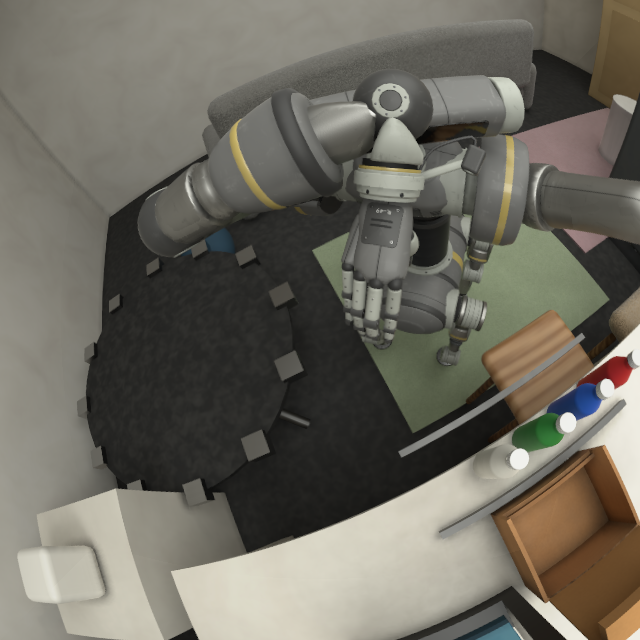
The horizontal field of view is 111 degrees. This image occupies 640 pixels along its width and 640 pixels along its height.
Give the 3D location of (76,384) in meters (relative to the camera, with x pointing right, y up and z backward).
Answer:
(-1.495, -0.396, -1.615)

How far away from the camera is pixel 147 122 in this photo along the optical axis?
2.314 m

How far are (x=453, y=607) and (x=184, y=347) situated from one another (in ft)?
4.564

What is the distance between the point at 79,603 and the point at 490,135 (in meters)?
1.640

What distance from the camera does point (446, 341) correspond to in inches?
57.24

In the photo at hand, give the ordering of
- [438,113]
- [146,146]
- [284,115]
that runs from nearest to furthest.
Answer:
[284,115] < [438,113] < [146,146]

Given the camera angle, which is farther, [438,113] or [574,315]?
[574,315]

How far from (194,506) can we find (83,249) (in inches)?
90.25

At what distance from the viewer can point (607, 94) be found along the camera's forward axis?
1.866 metres

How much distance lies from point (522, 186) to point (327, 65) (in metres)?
1.546

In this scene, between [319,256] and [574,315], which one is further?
[319,256]

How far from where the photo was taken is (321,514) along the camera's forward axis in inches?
49.38

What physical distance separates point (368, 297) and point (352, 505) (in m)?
1.242

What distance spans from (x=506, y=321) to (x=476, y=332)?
0.170m

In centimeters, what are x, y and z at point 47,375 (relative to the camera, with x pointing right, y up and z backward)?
(-154.1, -31.4, -140.1)

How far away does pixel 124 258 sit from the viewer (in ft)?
7.958

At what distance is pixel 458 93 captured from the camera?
316 mm

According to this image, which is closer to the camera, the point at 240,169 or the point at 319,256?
the point at 240,169

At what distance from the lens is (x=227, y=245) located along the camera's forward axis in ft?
6.018

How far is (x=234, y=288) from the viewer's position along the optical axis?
1493mm

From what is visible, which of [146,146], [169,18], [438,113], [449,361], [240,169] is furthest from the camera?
[146,146]

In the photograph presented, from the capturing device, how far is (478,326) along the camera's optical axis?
37.87 inches

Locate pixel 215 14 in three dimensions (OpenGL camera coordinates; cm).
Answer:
(-85.0, 248.5, -176.6)
